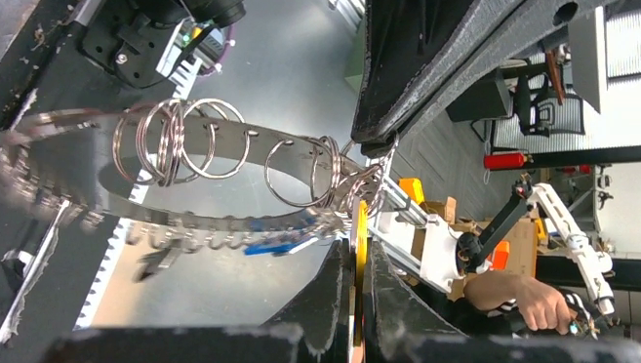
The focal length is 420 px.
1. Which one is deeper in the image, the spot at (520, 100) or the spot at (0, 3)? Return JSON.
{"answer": "spot at (520, 100)"}
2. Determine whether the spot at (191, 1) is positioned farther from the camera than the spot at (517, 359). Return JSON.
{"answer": true}
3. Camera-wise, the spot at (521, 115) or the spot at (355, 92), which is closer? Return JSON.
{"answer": "spot at (355, 92)"}
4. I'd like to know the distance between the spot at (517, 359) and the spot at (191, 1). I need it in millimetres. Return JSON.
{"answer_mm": 421}
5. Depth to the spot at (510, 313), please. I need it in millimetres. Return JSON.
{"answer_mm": 948}
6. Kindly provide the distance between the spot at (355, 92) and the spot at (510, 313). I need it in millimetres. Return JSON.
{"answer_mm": 633}
